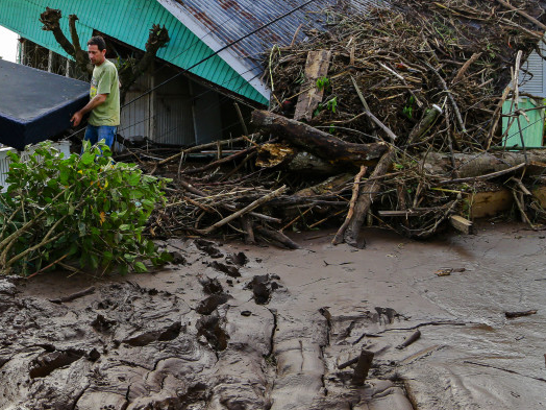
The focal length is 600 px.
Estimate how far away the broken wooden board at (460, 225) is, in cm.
683.6
